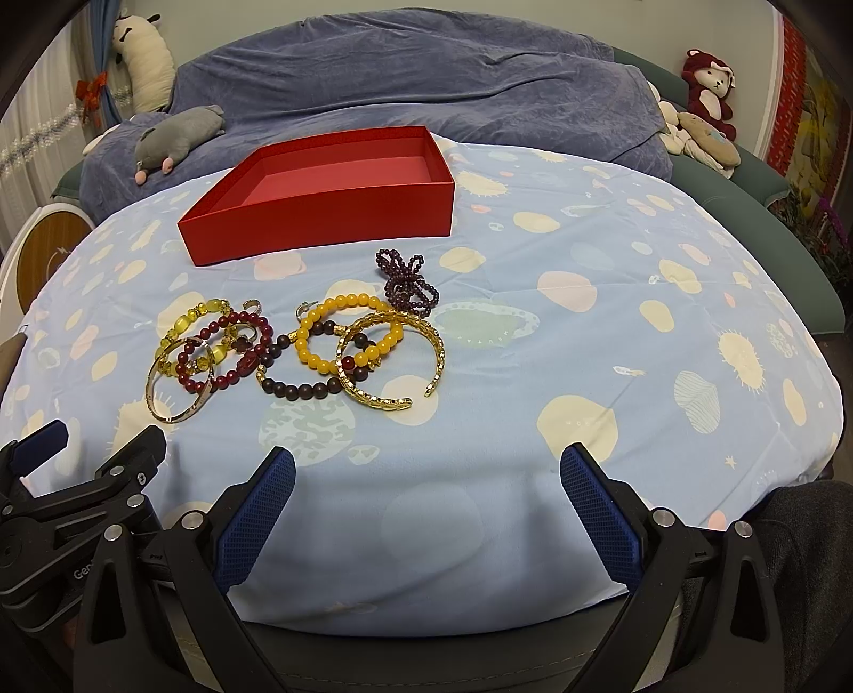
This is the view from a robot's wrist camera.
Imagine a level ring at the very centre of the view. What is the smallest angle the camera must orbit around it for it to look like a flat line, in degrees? about 50°
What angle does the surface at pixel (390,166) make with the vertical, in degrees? about 88°
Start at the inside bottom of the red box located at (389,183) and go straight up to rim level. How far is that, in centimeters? about 4.7 cm
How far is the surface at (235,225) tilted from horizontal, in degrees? about 90°
